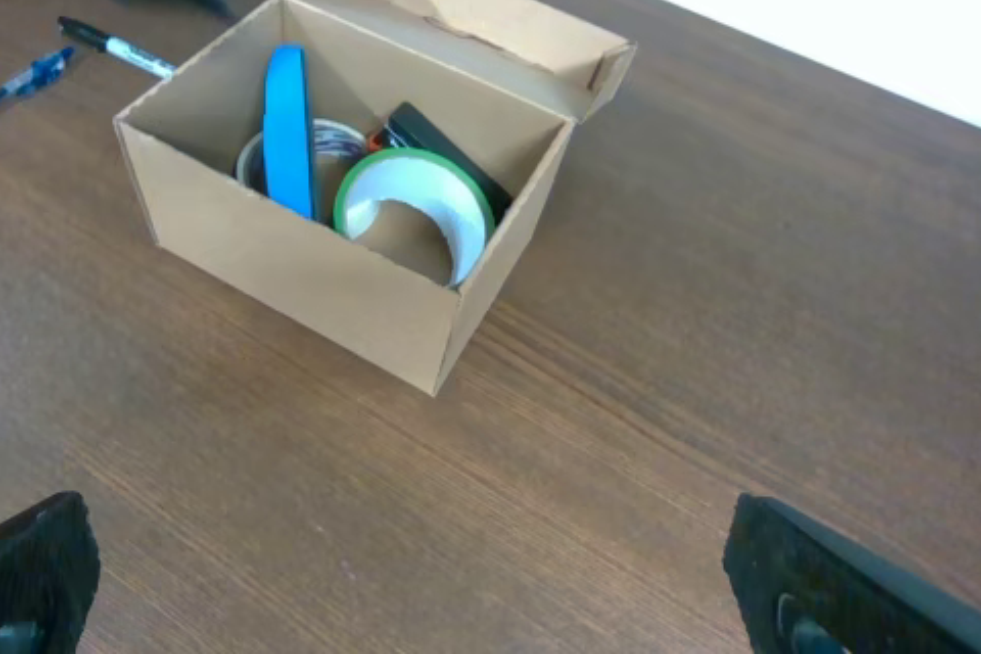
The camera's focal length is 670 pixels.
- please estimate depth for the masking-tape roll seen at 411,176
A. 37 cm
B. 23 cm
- A. 37 cm
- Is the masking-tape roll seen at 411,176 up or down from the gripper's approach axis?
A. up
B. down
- B. down
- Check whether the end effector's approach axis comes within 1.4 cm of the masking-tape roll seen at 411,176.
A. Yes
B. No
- B. No
